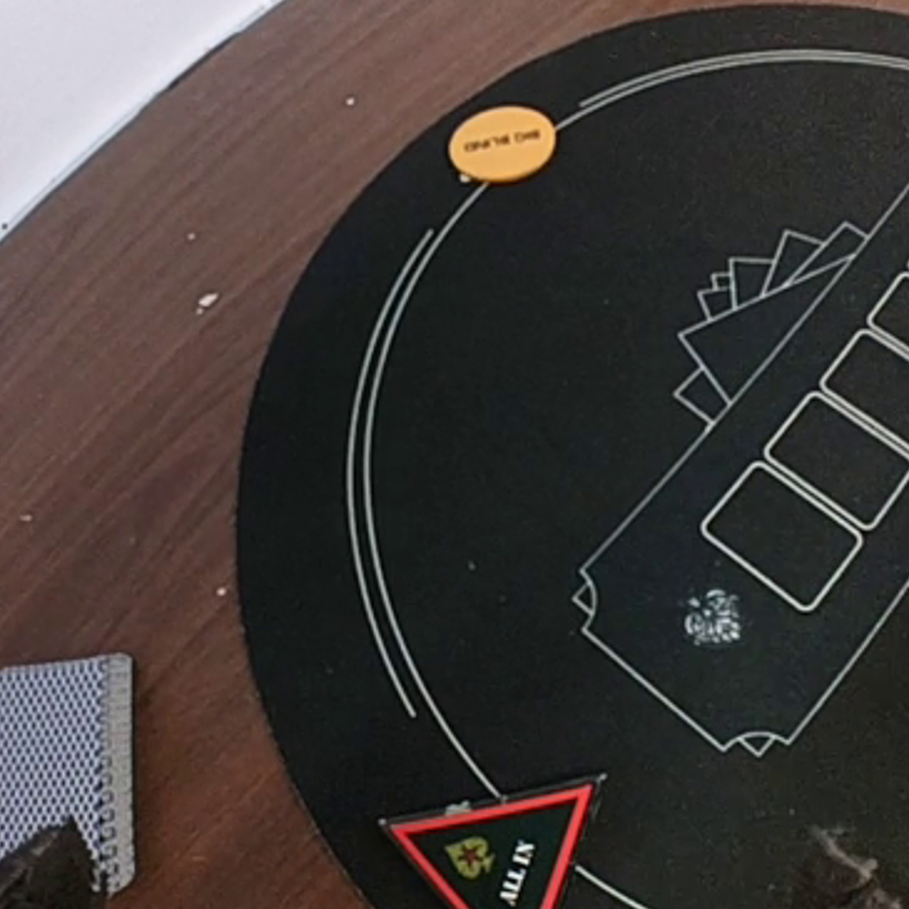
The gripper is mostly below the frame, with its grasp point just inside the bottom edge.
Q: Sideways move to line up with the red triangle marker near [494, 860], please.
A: right 0.6 inches
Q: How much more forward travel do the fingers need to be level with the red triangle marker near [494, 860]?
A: 3.6 inches
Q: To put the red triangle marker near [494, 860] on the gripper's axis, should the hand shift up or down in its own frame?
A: down
